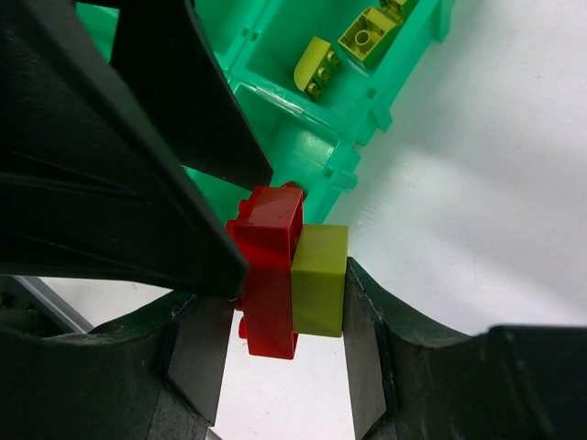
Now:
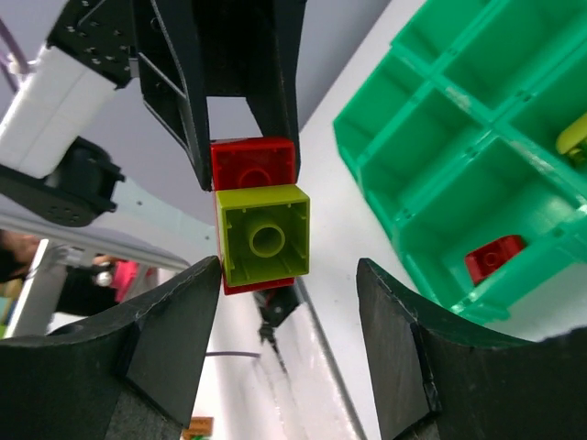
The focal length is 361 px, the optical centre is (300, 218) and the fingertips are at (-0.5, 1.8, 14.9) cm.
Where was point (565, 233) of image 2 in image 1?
[334, 171]
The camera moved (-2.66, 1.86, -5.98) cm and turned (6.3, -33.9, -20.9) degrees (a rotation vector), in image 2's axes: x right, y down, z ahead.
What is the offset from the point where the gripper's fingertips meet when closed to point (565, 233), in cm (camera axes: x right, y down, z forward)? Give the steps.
Match in image 1: (334, 171)
Lens distortion: small
Without the rotation = (334, 171) rotated by (-6.3, 33.9, 20.9) degrees = (601, 270)
Shift in y = 270 - 233 = 37 px
Pixels from centre = 270 - 218 = 52 px
Depth = (focal length * move down - pixels from centre * move ahead) / shift = (361 * 1.86 - 52 * (-5.98)) / 37 = (671.46 - (-310.96)) / 37 = 982.42 / 37 = 26.6 cm
Right of the camera ~ 19.8 cm
Down from the camera ~ 1.1 cm
Offset = (right, down, depth) - fingertips = (19.8, 1.1, 26.6) - (-0.5, 1.8, 14.9) = (20.3, -0.7, 11.7) cm
Between the fingers? no
